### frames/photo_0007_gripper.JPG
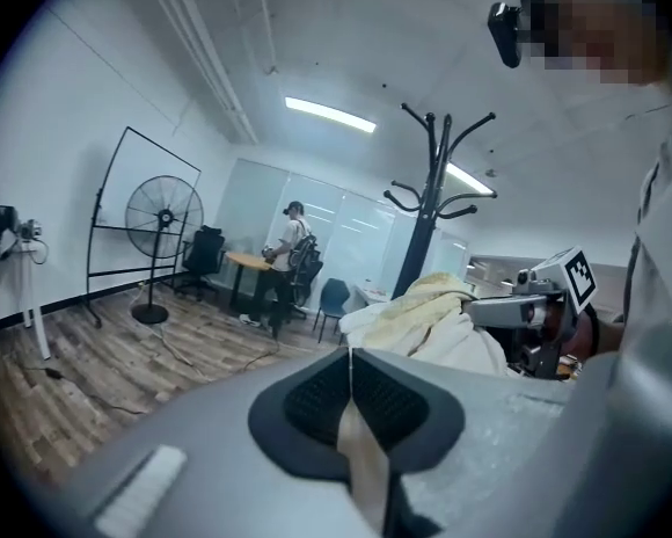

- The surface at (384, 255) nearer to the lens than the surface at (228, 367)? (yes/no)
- no
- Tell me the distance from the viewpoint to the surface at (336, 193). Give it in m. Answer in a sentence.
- The camera's distance to the surface at (336, 193) comes out to 3.07 meters.
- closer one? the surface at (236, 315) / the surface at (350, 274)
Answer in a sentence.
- Comparing the surface at (236, 315) with the surface at (350, 274), the nearer to the camera is the surface at (236, 315).
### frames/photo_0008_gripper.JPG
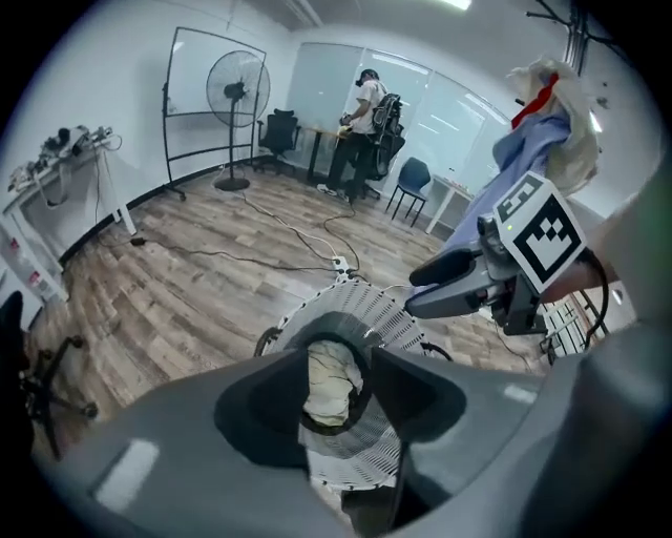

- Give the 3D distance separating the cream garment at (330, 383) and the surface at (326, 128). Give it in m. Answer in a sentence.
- Measured point to point, the cream garment at (330, 383) and the surface at (326, 128) are 3.32 meters apart.
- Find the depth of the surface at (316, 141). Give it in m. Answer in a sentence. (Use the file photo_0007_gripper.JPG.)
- From where the picture was taken, the surface at (316, 141) is about 2.84 meters away.
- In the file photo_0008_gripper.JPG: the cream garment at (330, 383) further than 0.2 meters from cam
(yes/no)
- yes
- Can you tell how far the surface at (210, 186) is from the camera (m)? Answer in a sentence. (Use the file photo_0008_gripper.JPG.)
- The surface at (210, 186) is at a depth of 1.39 meters.
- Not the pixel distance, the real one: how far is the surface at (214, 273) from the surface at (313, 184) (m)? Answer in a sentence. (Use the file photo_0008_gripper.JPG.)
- The real-world distance between the surface at (214, 273) and the surface at (313, 184) is approximately 1.90 meters.
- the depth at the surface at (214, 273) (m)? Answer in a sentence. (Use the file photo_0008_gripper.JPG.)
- The distance between the lens and the surface at (214, 273) is 0.74 meters.
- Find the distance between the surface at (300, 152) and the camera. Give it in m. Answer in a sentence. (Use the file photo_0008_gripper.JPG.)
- The surface at (300, 152) appears at a camera distance of 2.55 meters.
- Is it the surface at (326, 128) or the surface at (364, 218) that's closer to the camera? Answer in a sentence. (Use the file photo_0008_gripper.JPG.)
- When the surface at (326, 128) and the surface at (364, 218) are compared by distance to the camera, the closer is the surface at (364, 218).
